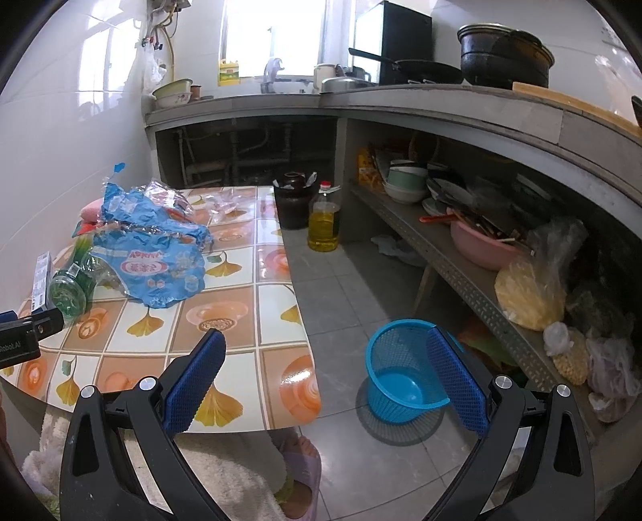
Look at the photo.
Operator: Which side of the blue plastic wrapper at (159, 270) is the blue basket at (404, 388) on in the image, left or right?
Robot: Right
Operator: Answer up or down. In the frame, which way is the blue basket at (404, 388) from the oil bottle?
Robot: Down
Operator: can you tell me if the blue plastic wrapper is down or up from the blue basket at (404, 388) in the picture?
Robot: Up
Operator: Which way across the photo must the oil bottle be dragged so that it reaches the blue plastic wrapper? Answer right or left.
Robot: Left
Operator: Based on the photo, is the oil bottle too wide to grip with fingers that open to 300 mm?
Robot: No
Operator: To get to the blue plastic wrapper, which way along the depth axis does the oil bottle move, closer to the camera or farther from it?
Robot: Closer
Operator: Would you say the blue basket at (404, 388) is farther from the viewer than the blue plastic wrapper, or closer to the viewer?
Robot: Farther
